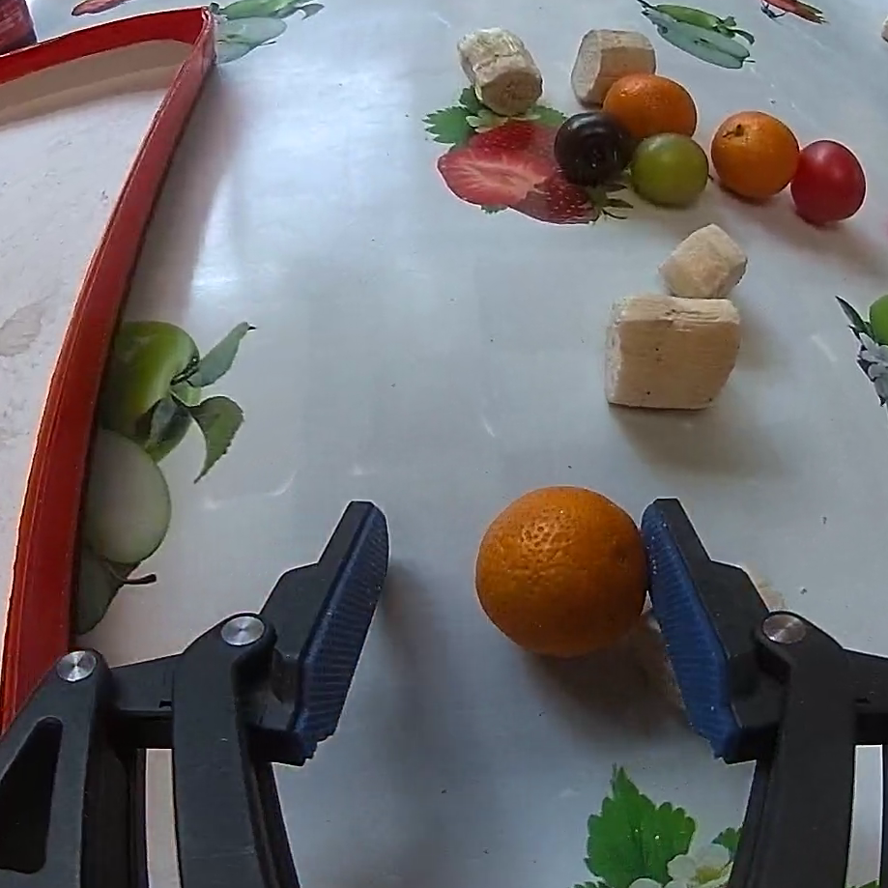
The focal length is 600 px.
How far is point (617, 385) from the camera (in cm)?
14.7
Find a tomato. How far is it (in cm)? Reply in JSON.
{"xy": [828, 186], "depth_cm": 19.9}
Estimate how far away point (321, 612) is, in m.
0.081
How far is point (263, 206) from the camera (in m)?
0.186
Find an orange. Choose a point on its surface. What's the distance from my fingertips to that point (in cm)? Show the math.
Where the fingertips would meet: pixel (509, 515), depth ≈ 13.1 cm
Orange: pixel (559, 561), depth ≈ 10.1 cm
Forward = object depth - fingertip depth = 10.1 - 13.1 = -3.0 cm
Right of the fingertips ≈ 0.9 cm
Down from the fingertips ≈ 0.1 cm
Distance = √(forward² + right² + down²) = √((-3.0)² + 0.9² + 0.1²) = 3.1 cm
